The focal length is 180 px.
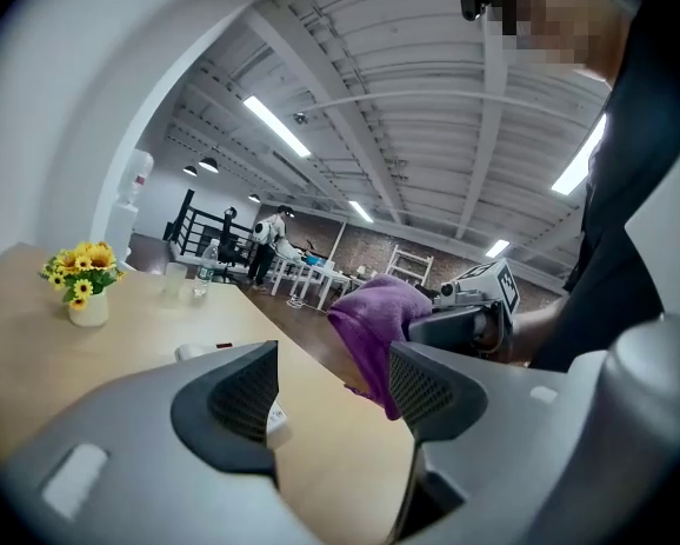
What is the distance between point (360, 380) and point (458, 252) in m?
4.018

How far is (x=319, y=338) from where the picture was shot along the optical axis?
7.972 feet

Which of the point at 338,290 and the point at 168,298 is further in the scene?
the point at 338,290

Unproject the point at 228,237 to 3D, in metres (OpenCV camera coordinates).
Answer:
(-1.756, -0.544, 2.478)

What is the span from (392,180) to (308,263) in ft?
8.008

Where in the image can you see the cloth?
[375,321]

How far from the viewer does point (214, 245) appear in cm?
60.8

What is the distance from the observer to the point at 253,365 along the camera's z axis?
0.066 meters

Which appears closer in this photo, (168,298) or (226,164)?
(168,298)

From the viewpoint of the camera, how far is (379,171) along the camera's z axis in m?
2.683

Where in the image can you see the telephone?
(205, 351)

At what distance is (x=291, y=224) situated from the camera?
17.432 ft

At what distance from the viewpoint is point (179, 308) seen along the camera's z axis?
45.3 cm

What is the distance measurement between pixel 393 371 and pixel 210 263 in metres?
0.755

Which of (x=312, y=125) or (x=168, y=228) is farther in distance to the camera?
(x=168, y=228)

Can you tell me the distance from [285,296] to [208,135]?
166.10 inches

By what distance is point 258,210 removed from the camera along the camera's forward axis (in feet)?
16.578

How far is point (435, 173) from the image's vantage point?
244.9cm

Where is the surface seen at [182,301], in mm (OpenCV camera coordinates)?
(-551, 113, 498)
